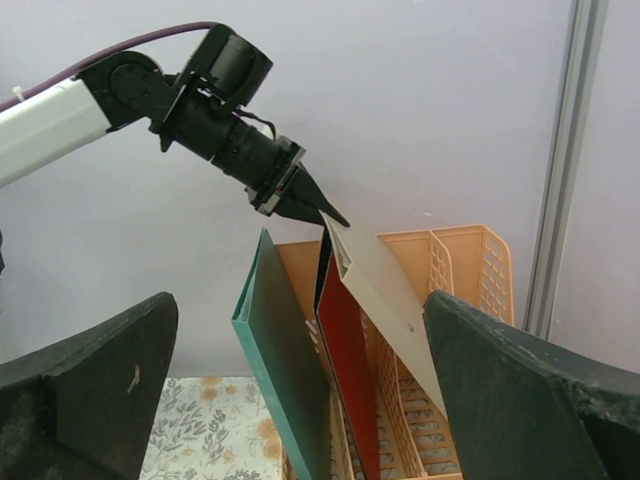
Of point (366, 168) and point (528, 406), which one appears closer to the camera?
point (528, 406)

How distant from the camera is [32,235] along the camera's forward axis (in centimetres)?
72.9

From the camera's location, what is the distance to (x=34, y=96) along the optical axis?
14.87 inches

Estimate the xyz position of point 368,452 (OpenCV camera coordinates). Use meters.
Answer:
(0.056, 0.250, 0.506)

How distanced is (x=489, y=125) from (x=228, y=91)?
0.41 meters

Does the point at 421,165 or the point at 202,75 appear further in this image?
the point at 421,165

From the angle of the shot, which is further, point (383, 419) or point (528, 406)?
point (383, 419)

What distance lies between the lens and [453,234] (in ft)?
2.12

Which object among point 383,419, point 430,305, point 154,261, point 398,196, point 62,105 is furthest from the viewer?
point 154,261

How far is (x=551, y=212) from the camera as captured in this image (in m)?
0.68

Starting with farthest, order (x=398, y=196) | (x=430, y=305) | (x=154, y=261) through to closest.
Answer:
1. (x=154, y=261)
2. (x=398, y=196)
3. (x=430, y=305)

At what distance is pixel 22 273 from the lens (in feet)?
2.49

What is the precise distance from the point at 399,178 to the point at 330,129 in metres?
0.13

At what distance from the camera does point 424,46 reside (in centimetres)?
60.8

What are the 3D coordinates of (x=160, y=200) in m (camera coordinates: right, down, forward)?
(-0.262, -0.064, 0.701)

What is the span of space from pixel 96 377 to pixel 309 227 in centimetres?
62.8

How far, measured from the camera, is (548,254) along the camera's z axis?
27.88 inches

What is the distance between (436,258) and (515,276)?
0.20 metres

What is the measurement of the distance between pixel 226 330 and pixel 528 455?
2.491ft

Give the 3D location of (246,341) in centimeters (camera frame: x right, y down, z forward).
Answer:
(-6.9, 9.5, 40.5)

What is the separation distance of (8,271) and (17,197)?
15.2 cm

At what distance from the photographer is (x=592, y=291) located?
0.62 metres

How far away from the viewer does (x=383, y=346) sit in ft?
2.15
